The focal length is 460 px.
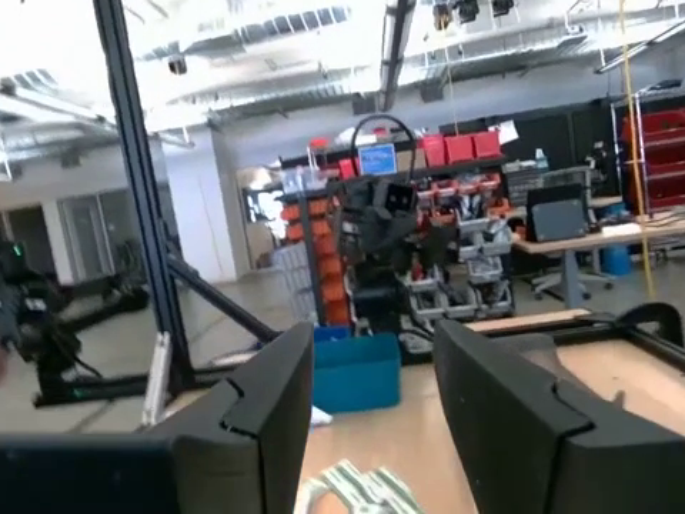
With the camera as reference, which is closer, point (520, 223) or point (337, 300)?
point (520, 223)

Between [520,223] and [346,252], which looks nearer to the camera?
[346,252]

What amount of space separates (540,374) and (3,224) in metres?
5.335

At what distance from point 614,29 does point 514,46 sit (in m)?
0.939

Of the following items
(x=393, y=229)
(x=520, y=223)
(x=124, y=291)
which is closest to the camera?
(x=393, y=229)

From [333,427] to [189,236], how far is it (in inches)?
170.75

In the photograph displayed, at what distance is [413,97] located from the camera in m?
4.388

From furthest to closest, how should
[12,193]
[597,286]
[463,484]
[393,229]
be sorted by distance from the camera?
[12,193] → [597,286] → [393,229] → [463,484]

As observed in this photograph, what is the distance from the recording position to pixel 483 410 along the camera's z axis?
8.0 centimetres

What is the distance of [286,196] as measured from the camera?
287.4cm

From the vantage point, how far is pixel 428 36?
3.958 meters

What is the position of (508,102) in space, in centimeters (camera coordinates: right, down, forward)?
(154.2, -143.9, 434.9)

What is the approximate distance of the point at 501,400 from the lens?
0.240ft

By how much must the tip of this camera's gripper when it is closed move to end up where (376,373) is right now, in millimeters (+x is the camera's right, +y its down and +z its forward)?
(36, 133, 500)

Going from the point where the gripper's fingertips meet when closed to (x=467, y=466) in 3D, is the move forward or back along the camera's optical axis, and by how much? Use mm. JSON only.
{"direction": "back", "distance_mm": 22}

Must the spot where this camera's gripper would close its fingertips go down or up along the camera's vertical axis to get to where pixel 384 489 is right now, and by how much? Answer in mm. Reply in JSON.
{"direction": "down", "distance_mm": 202}

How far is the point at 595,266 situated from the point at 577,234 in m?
2.441

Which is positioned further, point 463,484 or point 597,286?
point 597,286

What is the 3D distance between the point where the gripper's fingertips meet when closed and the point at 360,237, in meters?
0.486

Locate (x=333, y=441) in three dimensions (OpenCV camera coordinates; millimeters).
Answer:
(-11, 219, 546)

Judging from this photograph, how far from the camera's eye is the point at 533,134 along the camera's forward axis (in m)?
3.960

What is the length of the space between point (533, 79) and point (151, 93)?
3467mm

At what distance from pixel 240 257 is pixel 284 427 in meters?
4.680

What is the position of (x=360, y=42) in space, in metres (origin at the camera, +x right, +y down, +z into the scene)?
(0.148, -1.819, 3.933)

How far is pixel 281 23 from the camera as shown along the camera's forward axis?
11.412 ft

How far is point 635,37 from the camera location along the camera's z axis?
13.312 feet

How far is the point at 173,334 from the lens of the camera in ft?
2.499
